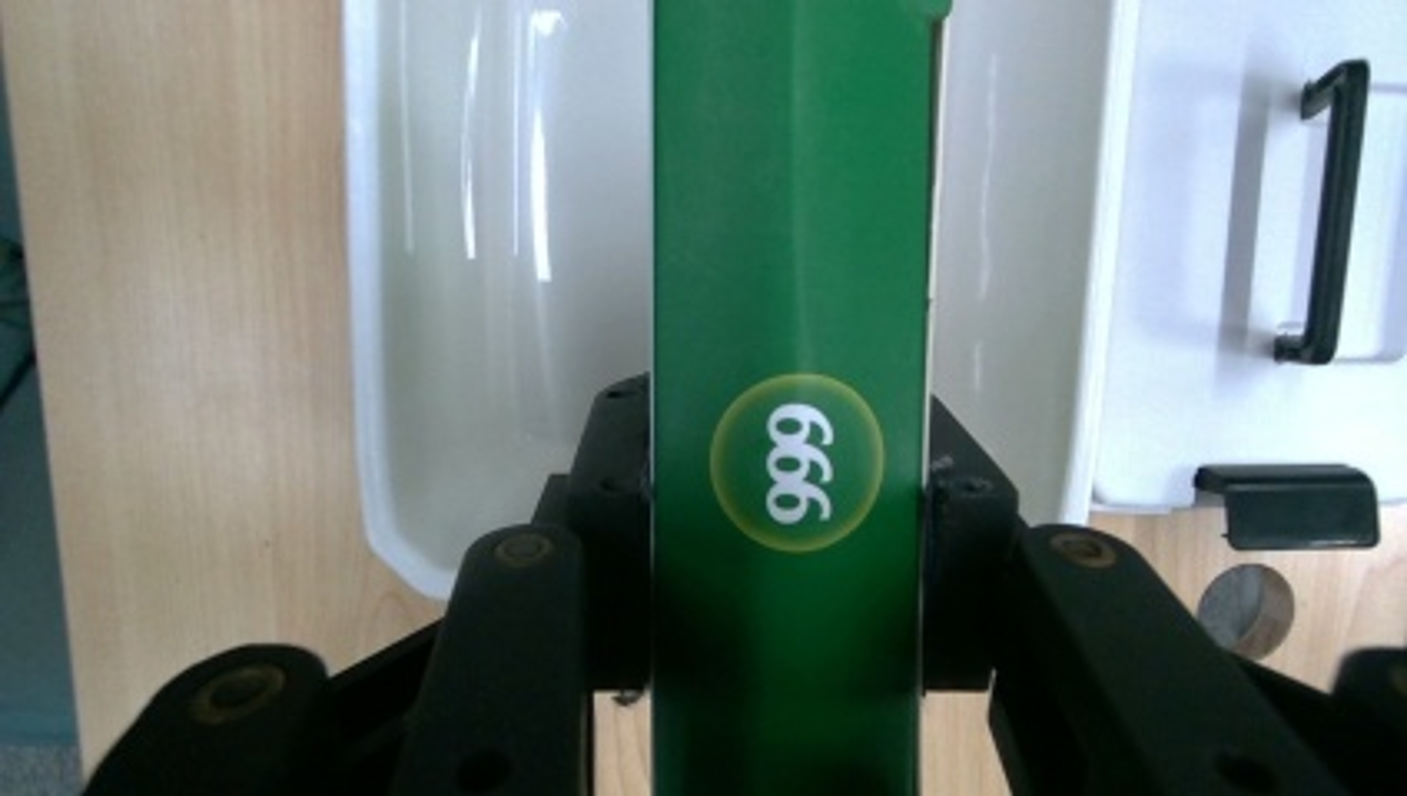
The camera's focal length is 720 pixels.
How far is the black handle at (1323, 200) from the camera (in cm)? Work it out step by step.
True size: about 10.3 cm
Edge pixels: (1306, 363), (1338, 63)
Apparent size = sqrt((1338 - 1306)^2 + (363 - 63)^2) = 302 px
Distance = focal length * true size / apparent size = 720 * 10.3 / 302 = 24.6 cm
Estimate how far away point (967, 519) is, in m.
0.08
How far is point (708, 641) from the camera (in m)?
0.08
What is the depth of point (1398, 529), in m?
0.34
